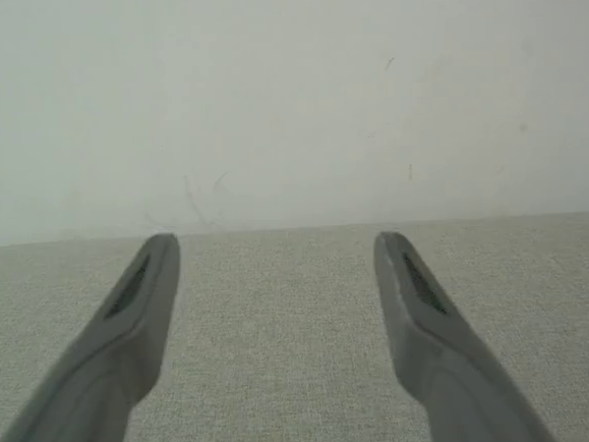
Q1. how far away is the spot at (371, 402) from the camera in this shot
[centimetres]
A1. 26.5

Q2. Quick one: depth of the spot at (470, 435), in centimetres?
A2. 6.5

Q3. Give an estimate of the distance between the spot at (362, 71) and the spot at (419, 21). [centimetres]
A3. 7.5

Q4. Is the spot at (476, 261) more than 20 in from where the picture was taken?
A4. No

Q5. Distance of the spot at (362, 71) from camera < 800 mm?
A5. Yes

